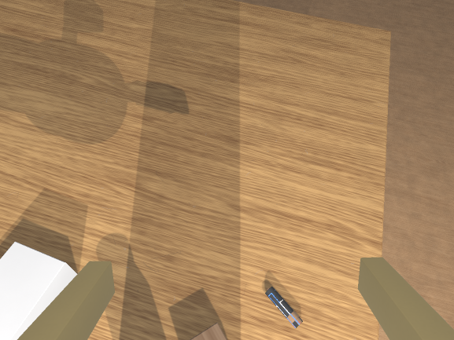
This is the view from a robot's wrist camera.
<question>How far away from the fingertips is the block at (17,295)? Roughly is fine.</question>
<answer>About 27 cm</answer>
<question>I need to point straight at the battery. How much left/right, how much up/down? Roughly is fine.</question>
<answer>Right: 5 cm, down: 14 cm</answer>
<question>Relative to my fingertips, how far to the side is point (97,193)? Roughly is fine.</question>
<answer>Left: 17 cm</answer>
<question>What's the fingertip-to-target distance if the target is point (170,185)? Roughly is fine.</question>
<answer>About 31 cm</answer>
